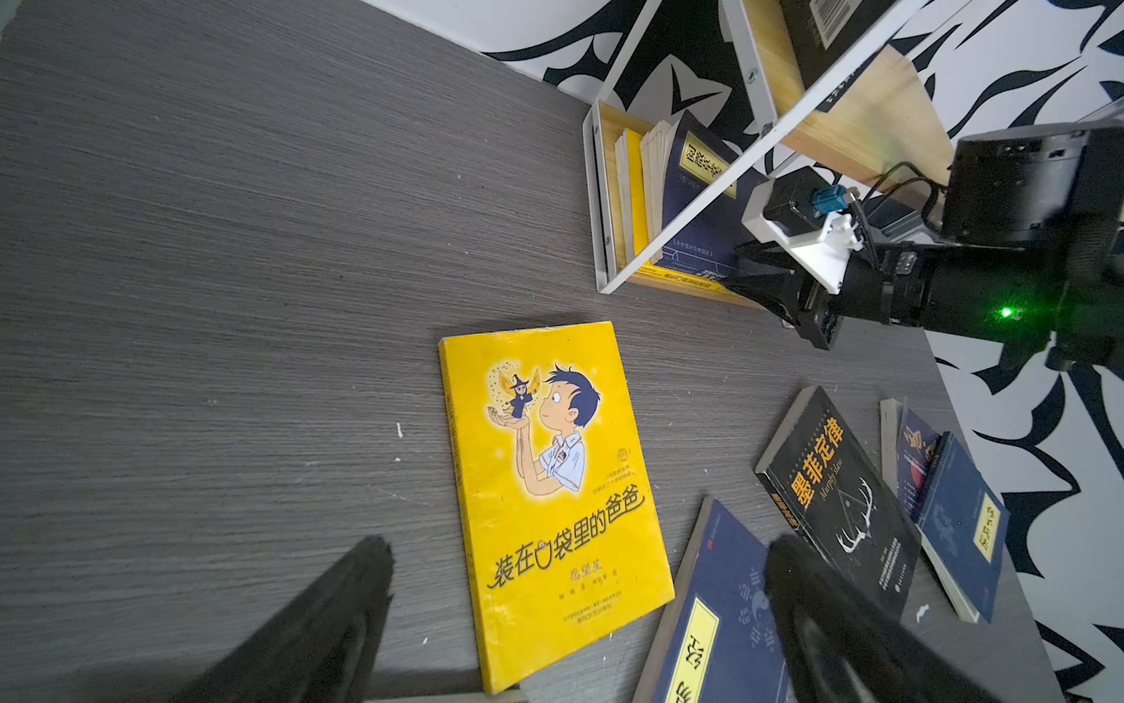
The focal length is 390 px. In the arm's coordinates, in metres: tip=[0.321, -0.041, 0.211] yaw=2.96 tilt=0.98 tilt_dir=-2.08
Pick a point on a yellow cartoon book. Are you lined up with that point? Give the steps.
Yellow cartoon book: at (547, 487)
Going straight down, the gripper lands at: (439, 546)
Error right in the image ~ 0.070 m
Error up in the image ~ 0.036 m
Image right, in the arm's axes = (cos(yaw), sin(yaw)) = (cos(2.96), sin(2.96)) = (-0.984, 0.181)
Image up, in the arm's axes = (-sin(yaw), cos(yaw)) = (-0.181, -0.984)
Move = error right * image right + error up * image up = 0.070 * (-0.984, 0.181) + 0.036 * (-0.181, -0.984) = (-0.075, -0.023) m
New position = tip + move = (0.321, -0.041) + (-0.075, -0.023) = (0.246, -0.064) m
Distance to move = sqrt((-0.075)**2 + (-0.023)**2) = 0.078 m
Lined up (within 0.02 m)? 0.078 >= 0.02, so no
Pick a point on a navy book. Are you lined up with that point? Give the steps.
Navy book: at (685, 182)
Going straight down, the gripper lands at: (439, 546)
Error right in the image ~ 0.170 m
Error up in the image ~ 0.288 m
Image right, in the arm's axes = (cos(yaw), sin(yaw)) = (cos(2.96), sin(2.96)) = (-0.984, 0.181)
Image up, in the arm's axes = (-sin(yaw), cos(yaw)) = (-0.181, -0.984)
Move = error right * image right + error up * image up = 0.170 * (-0.984, 0.181) + 0.288 * (-0.181, -0.984) = (-0.219, -0.253) m
New position = tip + move = (0.321, -0.041) + (-0.219, -0.253) = (0.102, -0.294) m
Distance to move = sqrt((-0.219)**2 + (-0.253)**2) = 0.335 m
Lined up (within 0.02 m)? 0.335 >= 0.02, so no
